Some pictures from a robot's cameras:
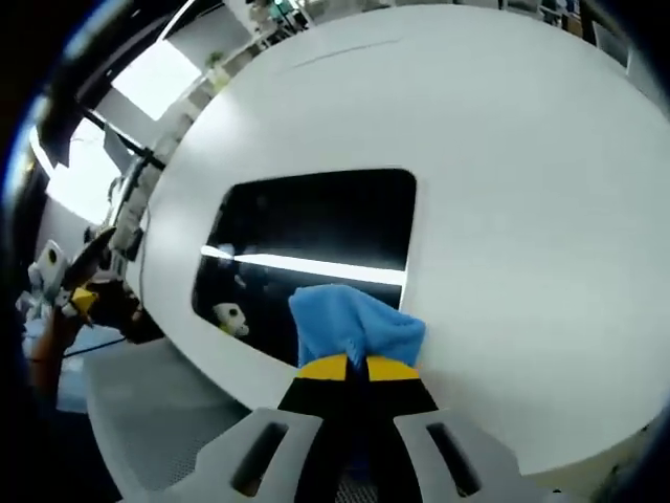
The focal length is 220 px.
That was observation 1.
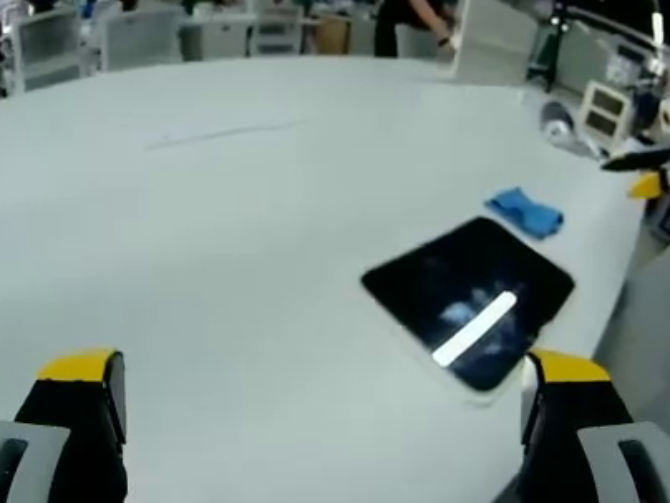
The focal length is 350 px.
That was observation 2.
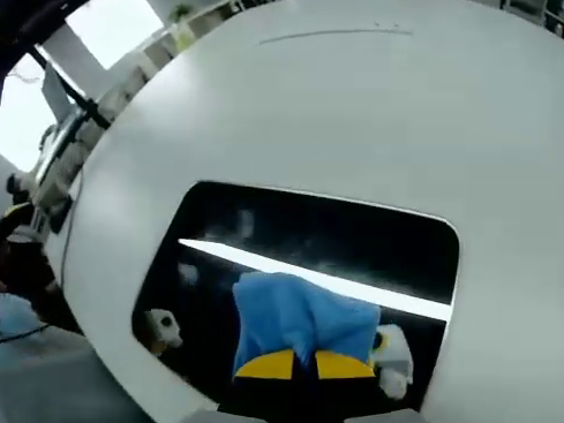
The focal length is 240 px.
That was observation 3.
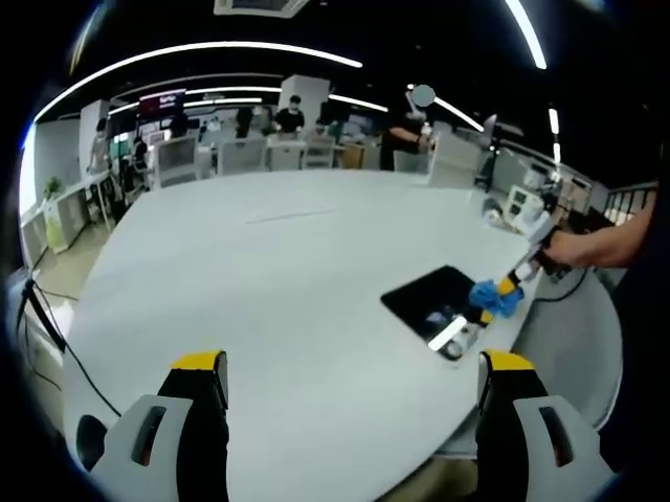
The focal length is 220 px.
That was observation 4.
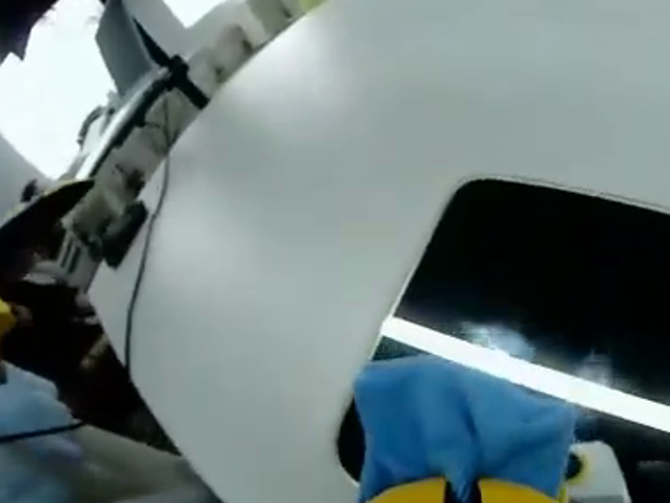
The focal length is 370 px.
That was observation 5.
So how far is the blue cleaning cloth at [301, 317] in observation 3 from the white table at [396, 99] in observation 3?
21.4cm
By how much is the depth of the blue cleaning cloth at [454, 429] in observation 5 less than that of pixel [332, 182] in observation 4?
90.4cm
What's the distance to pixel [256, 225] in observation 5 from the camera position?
28.4cm
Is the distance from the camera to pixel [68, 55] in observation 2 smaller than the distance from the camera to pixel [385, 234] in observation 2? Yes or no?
no
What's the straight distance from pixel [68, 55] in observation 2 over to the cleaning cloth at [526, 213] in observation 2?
234.6cm
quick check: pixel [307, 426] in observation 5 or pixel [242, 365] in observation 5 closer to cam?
pixel [307, 426] in observation 5
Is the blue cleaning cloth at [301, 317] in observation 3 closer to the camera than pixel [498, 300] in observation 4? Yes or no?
yes
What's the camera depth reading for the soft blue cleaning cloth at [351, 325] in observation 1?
10.8cm
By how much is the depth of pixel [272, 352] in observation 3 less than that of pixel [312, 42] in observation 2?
371.6cm
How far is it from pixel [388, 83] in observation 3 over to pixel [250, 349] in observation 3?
27.1cm
